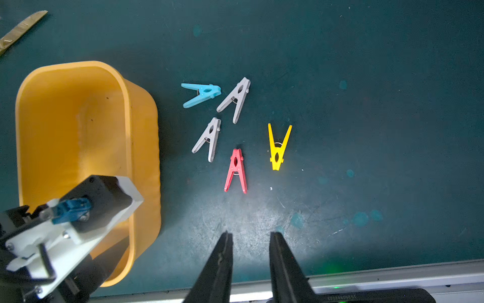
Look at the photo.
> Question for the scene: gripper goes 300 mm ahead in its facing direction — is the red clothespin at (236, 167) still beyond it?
no
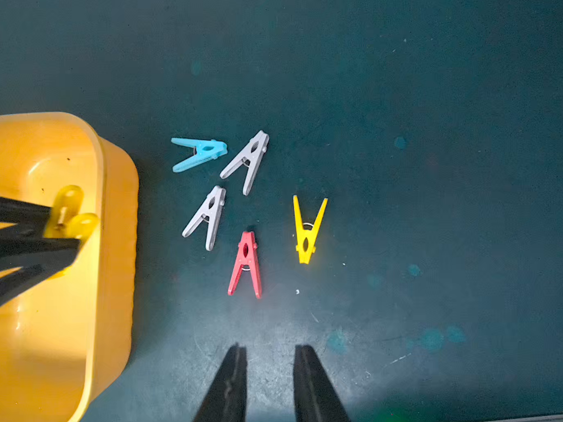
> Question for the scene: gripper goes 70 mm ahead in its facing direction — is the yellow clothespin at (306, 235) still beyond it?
yes
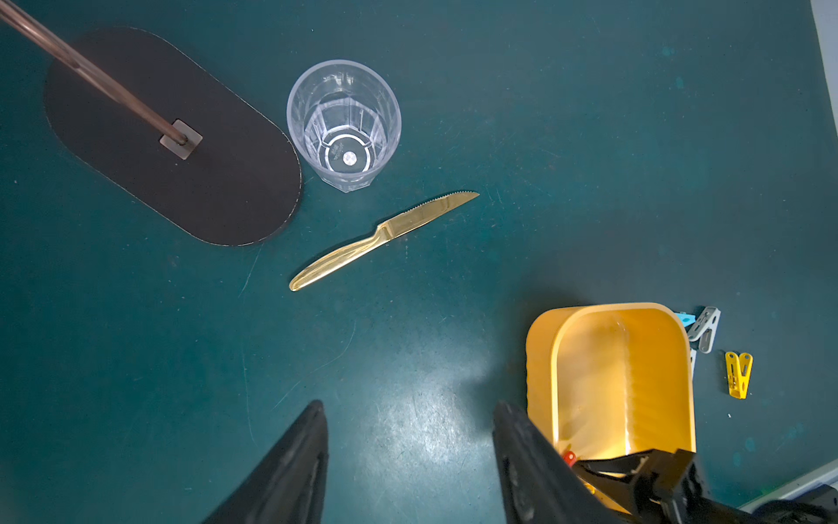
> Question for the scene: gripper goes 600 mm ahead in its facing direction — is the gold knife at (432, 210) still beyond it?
no
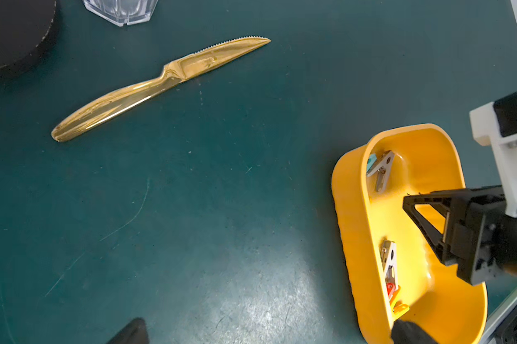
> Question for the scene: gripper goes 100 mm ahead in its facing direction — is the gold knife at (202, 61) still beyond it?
yes
